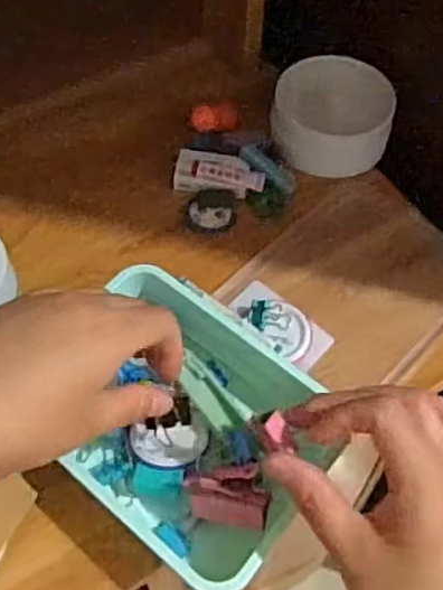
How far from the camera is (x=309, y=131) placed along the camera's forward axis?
1.800 feet

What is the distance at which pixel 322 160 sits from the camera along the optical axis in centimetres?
55.3

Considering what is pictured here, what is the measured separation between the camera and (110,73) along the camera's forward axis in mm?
600

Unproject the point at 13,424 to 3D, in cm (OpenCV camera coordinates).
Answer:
(-8.6, 5.3, 30.6)

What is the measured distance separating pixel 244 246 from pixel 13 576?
0.839ft

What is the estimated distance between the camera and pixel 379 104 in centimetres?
53.3

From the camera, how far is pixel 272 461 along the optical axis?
0.350 m

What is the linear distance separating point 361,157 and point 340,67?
0.232 ft

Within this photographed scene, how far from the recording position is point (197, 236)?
530 millimetres

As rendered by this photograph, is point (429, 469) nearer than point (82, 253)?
Yes

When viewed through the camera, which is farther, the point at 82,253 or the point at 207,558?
the point at 82,253

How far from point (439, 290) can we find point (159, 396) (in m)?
0.231

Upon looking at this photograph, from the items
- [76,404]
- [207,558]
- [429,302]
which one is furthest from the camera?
[429,302]

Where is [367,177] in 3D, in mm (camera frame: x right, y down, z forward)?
(113, -91, 553)

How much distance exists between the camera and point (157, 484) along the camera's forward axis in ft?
1.383

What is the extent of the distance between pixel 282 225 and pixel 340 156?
2.97 inches

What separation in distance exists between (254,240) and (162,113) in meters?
0.154

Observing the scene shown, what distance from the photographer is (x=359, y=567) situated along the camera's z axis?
336 mm

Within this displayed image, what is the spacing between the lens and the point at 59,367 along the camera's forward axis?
31.5cm

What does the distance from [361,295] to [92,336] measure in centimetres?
23.7

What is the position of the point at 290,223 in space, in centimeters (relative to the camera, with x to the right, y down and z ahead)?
(5.1, -5.3, 53.5)

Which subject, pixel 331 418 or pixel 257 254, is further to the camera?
pixel 257 254

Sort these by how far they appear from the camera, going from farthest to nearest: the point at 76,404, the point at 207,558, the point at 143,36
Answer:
the point at 143,36, the point at 207,558, the point at 76,404
